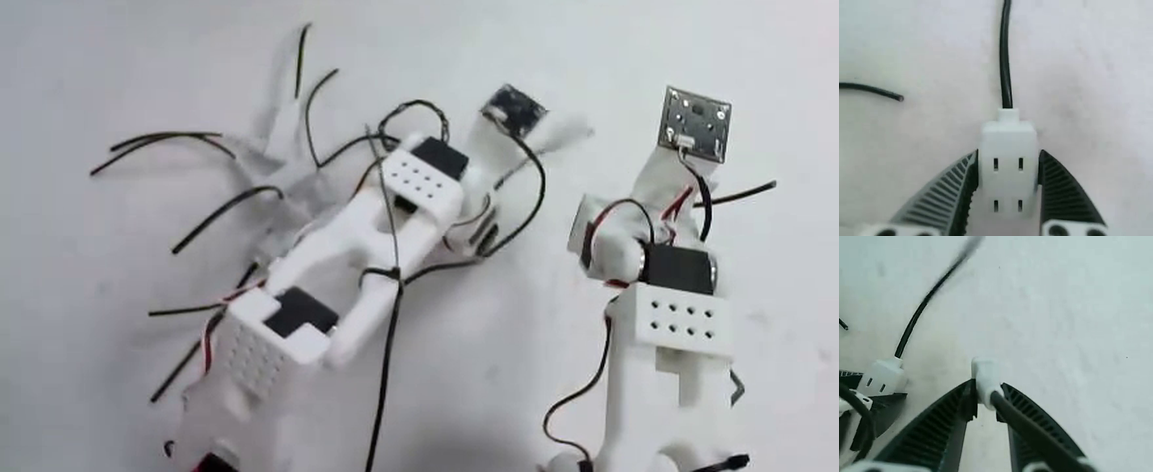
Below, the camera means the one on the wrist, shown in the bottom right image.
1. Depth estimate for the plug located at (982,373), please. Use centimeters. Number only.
13.6
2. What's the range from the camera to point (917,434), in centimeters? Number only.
9.2
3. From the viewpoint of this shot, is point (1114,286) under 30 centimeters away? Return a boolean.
true
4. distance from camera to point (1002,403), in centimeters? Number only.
10.8
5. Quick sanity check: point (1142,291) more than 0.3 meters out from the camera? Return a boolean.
false
